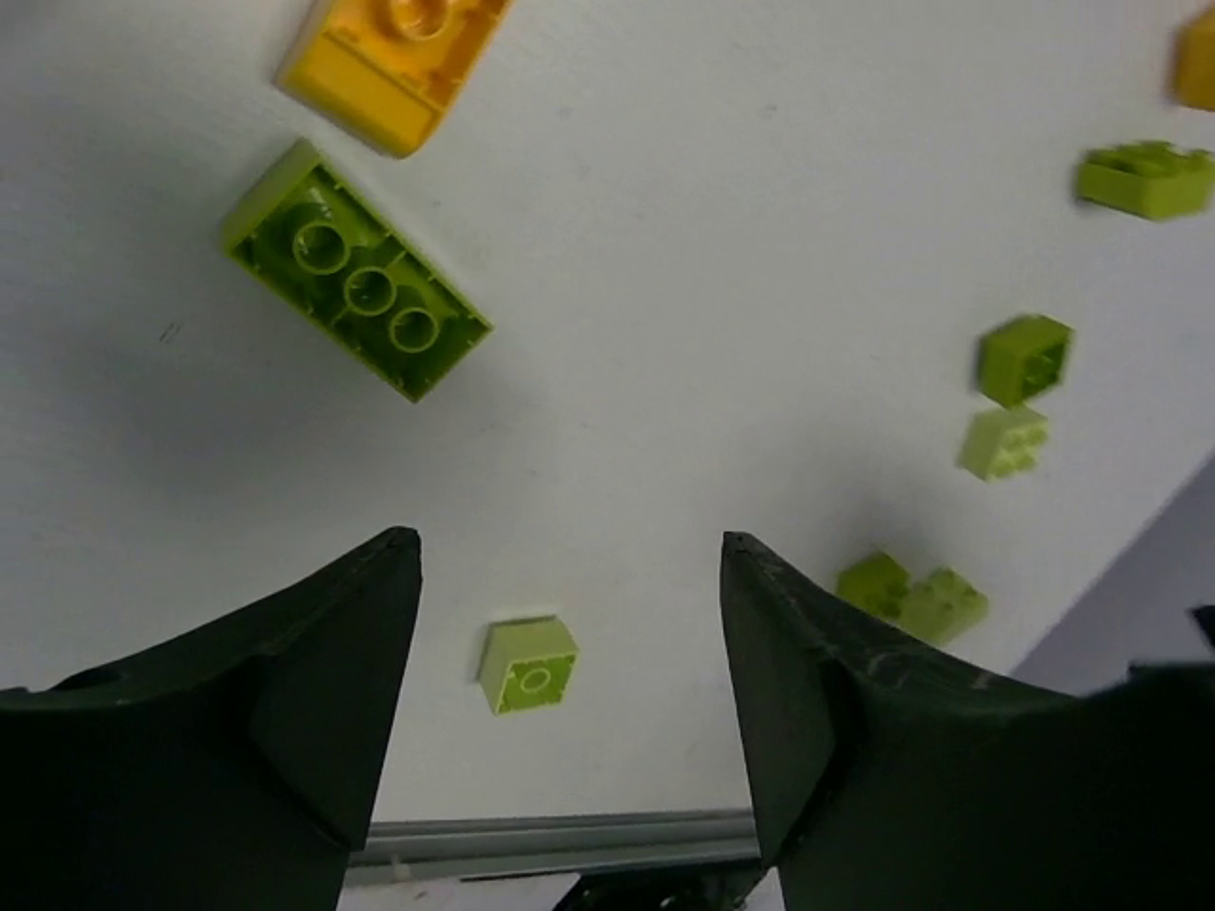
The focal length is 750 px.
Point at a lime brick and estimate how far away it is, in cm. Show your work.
Position in the image: (1022, 355)
Edges: (980, 361), (1065, 361)
Size in pixels = 1065 − 980 = 85 px
Actual size ≈ 4.0 cm
Depth = focal length × actual size ÷ size in pixels = 750 × 4.0 ÷ 85 = 35.3 cm
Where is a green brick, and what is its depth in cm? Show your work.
Position in the image: (300, 228)
Edges: (256, 186), (445, 373)
Size in pixels = √((445 − 256)² + (373 − 186)²) = 266 px
Actual size ≈ 6.5 cm
Depth = focal length × actual size ÷ size in pixels = 750 × 6.5 ÷ 266 = 18.3 cm
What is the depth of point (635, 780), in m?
0.432
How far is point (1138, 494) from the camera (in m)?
0.523
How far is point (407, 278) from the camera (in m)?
0.197
